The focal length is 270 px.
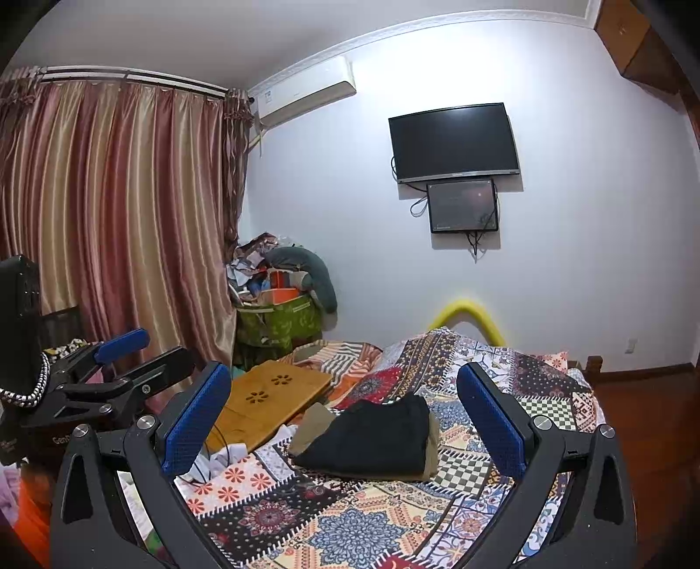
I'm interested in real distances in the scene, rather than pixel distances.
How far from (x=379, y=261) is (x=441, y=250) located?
1.346 feet

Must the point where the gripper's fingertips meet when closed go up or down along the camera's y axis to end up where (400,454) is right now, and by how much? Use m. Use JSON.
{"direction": "down", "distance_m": 0.250}

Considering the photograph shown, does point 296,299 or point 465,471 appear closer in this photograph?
point 465,471

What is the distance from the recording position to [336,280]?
6.369 feet

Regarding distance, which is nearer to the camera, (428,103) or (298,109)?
(428,103)

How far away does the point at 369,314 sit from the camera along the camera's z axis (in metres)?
1.863

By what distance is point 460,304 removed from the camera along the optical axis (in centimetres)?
151.0

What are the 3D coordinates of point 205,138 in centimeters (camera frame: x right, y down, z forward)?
(-109.1, -121.8, 171.7)

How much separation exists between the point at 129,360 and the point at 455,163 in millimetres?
2171

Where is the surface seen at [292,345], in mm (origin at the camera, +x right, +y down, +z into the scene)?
(-323, 361, 1733)

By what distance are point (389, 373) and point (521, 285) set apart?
1054 millimetres

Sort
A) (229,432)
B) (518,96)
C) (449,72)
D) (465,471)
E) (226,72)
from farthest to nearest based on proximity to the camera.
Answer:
(226,72)
(449,72)
(518,96)
(229,432)
(465,471)

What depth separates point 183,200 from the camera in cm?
159.9

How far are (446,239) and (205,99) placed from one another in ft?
7.266

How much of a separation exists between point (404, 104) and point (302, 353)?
1.611 metres

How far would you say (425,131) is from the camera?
1.333 meters

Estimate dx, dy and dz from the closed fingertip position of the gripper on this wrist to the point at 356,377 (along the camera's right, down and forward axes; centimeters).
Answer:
(6.1, 31.8, 94.1)

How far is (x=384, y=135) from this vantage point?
5.023 feet

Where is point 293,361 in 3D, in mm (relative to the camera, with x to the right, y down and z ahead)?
(-225, 333, 1231)

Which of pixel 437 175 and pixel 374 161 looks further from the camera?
pixel 374 161

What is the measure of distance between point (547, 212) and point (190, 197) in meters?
2.288

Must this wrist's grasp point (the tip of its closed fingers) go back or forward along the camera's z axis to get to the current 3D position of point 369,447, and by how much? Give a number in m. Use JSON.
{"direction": "forward", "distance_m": 0.321}

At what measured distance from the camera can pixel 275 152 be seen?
1990 mm

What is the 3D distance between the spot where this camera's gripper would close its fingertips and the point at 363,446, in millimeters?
423

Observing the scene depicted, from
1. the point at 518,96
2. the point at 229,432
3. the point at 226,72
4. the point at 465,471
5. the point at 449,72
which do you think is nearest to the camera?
the point at 465,471

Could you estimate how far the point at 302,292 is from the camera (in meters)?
1.876

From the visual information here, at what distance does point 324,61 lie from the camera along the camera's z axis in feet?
4.874
